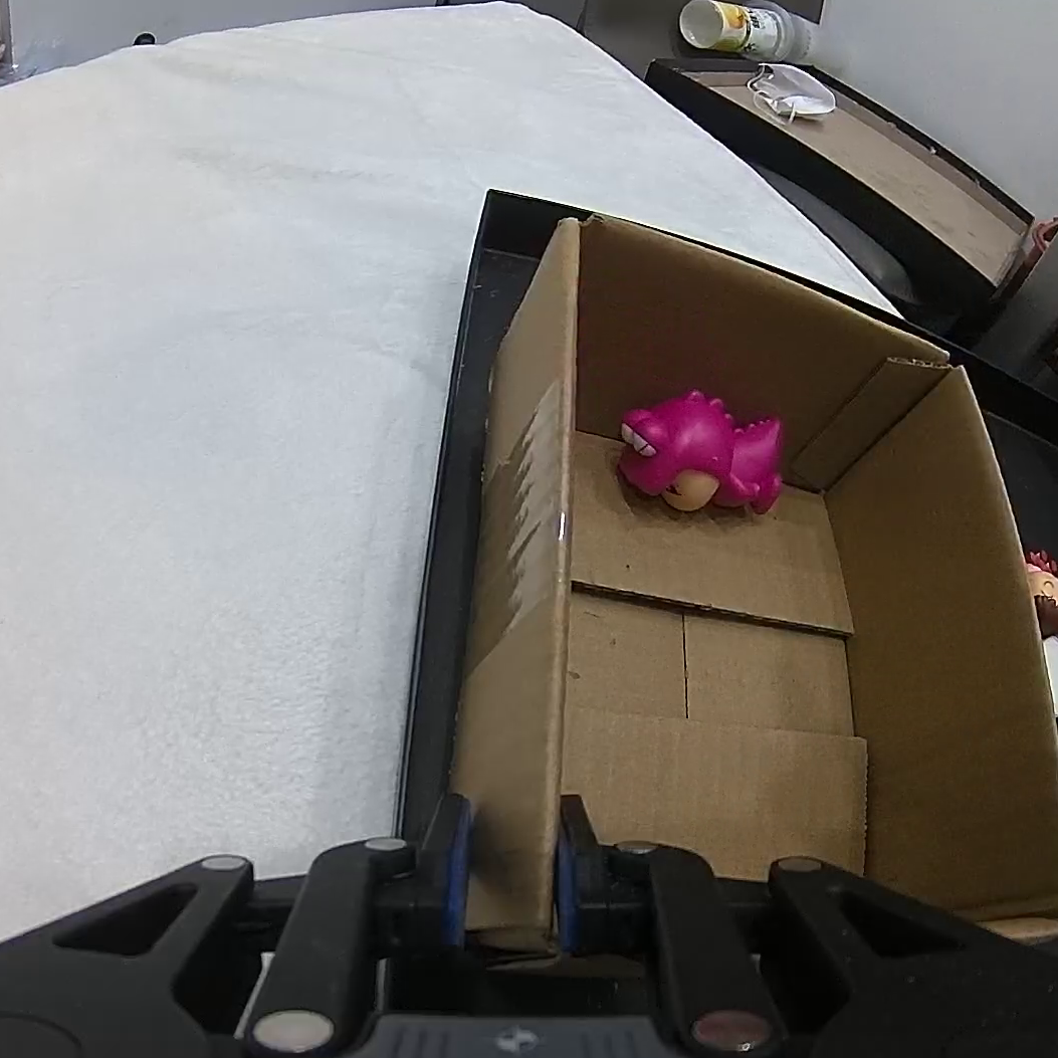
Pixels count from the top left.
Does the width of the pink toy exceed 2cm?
Yes.
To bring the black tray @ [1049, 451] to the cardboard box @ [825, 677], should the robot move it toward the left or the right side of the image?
Left.
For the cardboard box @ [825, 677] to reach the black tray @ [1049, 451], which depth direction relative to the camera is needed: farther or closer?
Farther.
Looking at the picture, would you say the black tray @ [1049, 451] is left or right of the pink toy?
Right.
